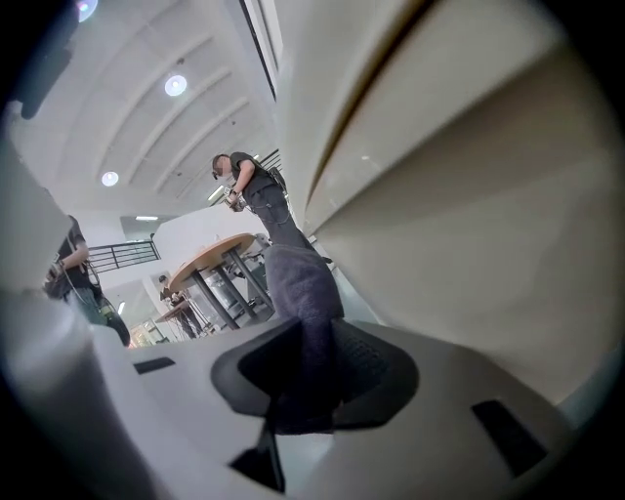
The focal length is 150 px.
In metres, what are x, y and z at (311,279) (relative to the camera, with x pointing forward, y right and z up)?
(0.114, -0.002, -0.028)

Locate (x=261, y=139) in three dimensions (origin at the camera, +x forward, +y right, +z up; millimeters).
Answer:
(6006, -2513, 5116)

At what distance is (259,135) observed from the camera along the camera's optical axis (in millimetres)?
5710

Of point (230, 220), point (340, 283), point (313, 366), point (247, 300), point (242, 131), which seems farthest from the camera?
point (242, 131)

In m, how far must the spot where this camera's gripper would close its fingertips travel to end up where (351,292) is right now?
0.72

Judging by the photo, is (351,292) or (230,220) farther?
(230,220)

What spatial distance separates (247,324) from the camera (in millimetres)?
1410

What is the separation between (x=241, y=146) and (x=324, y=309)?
799.8cm

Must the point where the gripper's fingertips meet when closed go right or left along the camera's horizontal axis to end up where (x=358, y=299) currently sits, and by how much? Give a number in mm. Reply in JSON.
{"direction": "right", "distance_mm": 221}

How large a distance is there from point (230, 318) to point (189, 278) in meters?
0.54

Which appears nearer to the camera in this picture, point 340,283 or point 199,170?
point 340,283

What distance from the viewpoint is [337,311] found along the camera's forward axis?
4.26 inches

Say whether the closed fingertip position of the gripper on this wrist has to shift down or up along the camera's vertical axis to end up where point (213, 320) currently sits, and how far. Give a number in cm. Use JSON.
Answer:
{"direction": "down", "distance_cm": 121.1}

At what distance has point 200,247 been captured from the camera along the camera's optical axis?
11.295 feet

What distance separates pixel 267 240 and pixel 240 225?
3.818 feet

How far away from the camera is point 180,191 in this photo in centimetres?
531.5

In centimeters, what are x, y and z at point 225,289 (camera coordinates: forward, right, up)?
(204.8, -137.6, -69.9)

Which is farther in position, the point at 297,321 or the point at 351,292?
the point at 351,292

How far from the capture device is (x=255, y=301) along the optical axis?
1948mm

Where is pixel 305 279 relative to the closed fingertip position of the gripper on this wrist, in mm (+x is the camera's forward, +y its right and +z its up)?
(7, 1, 25)

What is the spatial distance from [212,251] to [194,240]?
350.1cm

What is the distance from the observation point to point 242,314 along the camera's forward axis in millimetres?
2057

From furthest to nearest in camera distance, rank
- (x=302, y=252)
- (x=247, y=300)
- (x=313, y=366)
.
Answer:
(x=247, y=300)
(x=302, y=252)
(x=313, y=366)

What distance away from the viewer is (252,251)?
90.59 inches

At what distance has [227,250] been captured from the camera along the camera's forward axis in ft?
4.07

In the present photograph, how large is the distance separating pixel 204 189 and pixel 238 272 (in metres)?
7.33

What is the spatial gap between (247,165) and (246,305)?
1.48 metres
